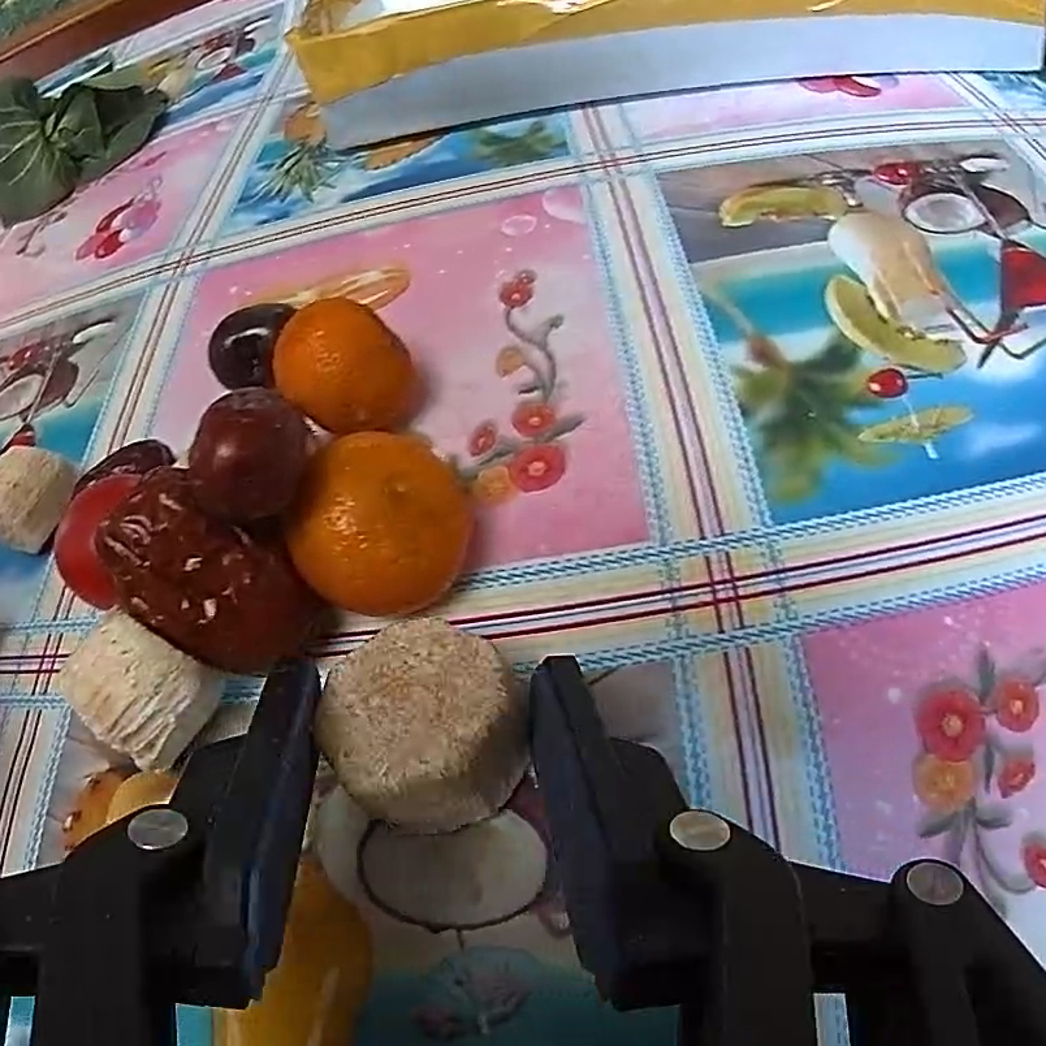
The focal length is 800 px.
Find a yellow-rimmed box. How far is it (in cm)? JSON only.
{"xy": [511, 13], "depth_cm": 23.0}
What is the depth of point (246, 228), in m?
0.268
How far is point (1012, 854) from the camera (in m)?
0.085
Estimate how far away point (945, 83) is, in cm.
21.9
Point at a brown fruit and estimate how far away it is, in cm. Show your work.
Position in the image: (251, 448)
Opposite edges: (226, 518), (271, 392)
Size in the image = sqrt((271 - 226)^2 + (518 - 392)^2) = 134 px
Actual size: about 2.2 cm
Distance from the camera = focal length * actual size / size in the image = 800 * 2.2 / 134 = 13.1 cm
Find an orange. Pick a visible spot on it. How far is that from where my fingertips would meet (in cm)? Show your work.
Where the fingertips would meet: pixel (424, 688), depth: about 12.9 cm
Orange: pixel (381, 518), depth: about 13.3 cm
Forward = object depth - fingertip depth = 13.3 - 12.9 = 0.4 cm
Right of the fingertips: about -0.7 cm
Down from the fingertips: about -2.8 cm
Total distance = sqrt(forward^2 + right^2 + down^2) = sqrt(0.4^2 + (-0.7)^2 + (-2.8)^2) = 2.9 cm
